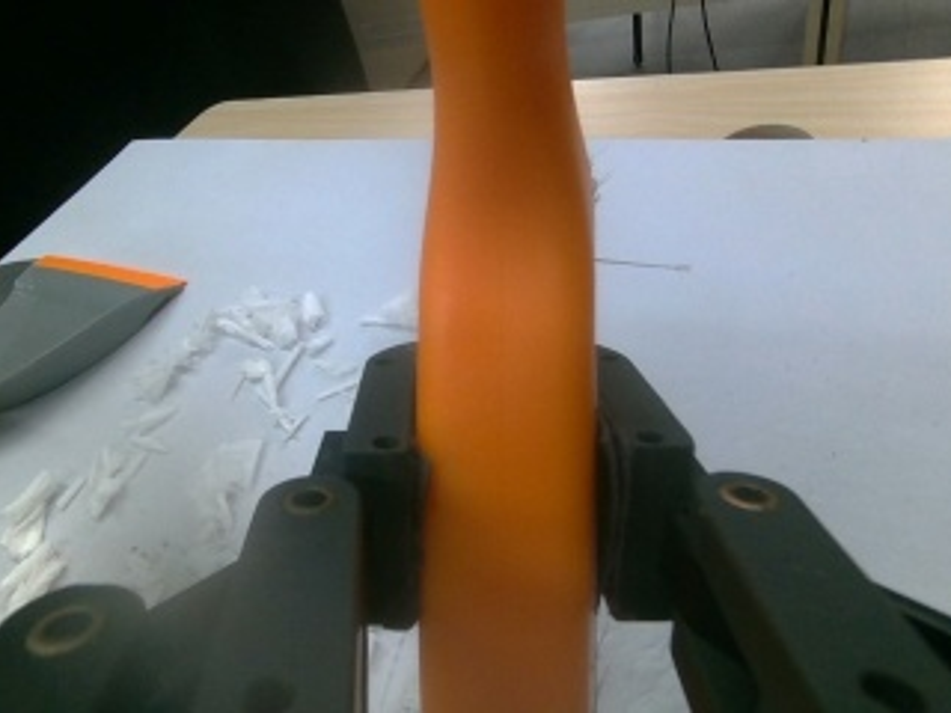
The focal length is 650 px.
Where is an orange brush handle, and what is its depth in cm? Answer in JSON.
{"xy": [503, 414], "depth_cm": 7.9}
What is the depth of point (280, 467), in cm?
28.4
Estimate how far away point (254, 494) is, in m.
0.279
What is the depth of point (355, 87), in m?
1.383
